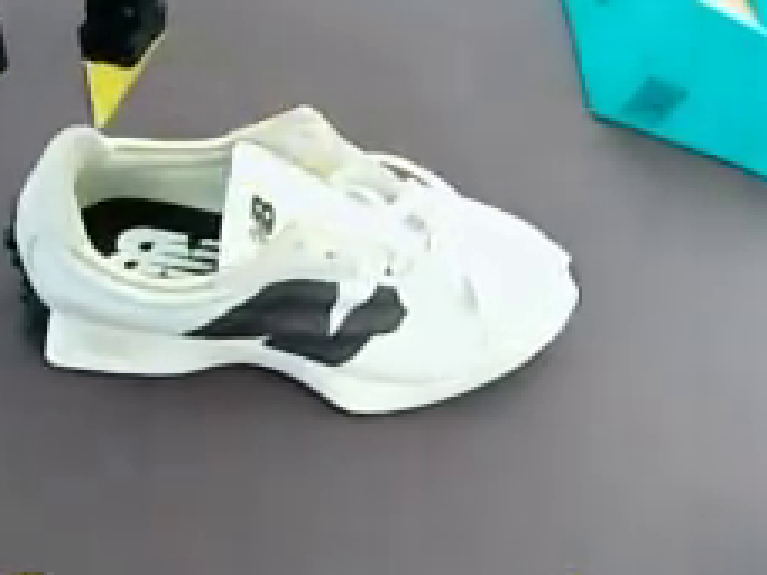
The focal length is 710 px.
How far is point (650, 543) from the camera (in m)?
0.374
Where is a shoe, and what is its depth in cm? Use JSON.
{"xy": [307, 257], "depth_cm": 29.1}
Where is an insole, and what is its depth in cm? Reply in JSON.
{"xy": [159, 240], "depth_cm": 33.7}
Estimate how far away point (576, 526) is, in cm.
36.8
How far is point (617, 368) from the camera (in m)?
0.416
